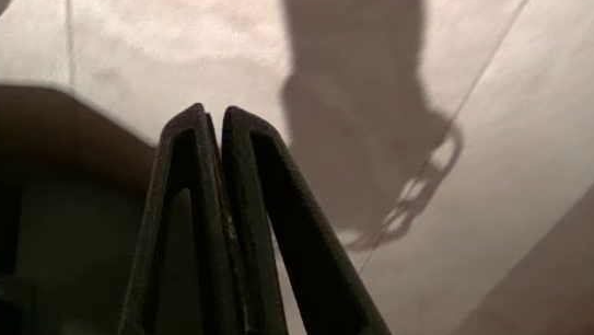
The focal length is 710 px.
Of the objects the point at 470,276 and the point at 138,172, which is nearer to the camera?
the point at 138,172

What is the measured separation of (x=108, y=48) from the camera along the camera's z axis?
1.560ft

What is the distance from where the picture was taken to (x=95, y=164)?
572mm

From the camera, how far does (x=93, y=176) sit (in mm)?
582

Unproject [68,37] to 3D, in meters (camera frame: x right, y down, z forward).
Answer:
(-0.157, -0.089, 0.461)

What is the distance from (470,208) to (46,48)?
426 mm

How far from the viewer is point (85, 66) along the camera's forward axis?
0.486m

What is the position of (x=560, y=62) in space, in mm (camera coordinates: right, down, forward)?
(186, -76, 554)

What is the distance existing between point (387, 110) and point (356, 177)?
0.295ft

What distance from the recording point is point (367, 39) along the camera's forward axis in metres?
0.505

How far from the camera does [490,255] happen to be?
77.9 centimetres

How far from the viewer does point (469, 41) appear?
1.706 ft

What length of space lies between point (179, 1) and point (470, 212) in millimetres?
380

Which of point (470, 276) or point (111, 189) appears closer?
point (111, 189)

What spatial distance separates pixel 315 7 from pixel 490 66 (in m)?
0.149

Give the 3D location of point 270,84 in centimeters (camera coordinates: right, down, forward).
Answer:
(-2.3, -6.1, 52.8)

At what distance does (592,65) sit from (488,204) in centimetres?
18.2

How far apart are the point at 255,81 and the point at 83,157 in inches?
6.28

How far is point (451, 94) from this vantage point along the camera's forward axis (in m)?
0.564

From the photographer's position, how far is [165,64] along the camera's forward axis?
1.625ft
